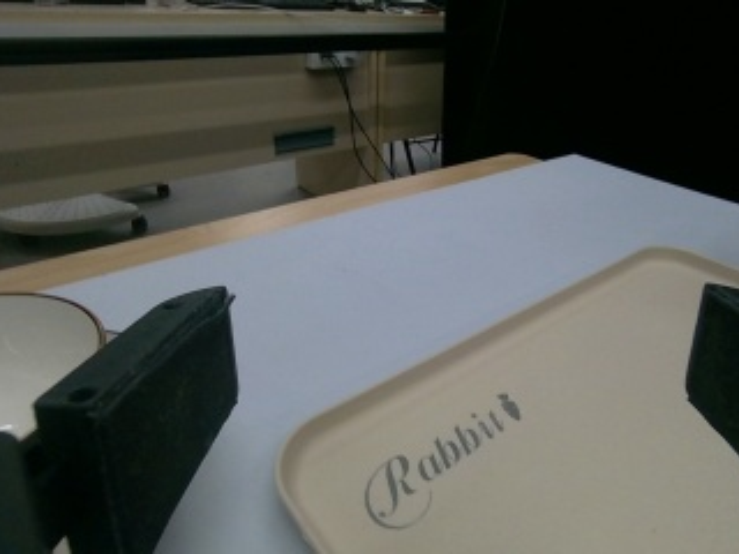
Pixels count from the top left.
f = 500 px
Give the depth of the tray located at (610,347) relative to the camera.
Maybe 31.0cm.
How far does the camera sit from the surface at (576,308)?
It's roughly 34.7cm from the lens.
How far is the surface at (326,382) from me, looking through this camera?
It's about 28.7cm away.
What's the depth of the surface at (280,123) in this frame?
That's 149.3cm.
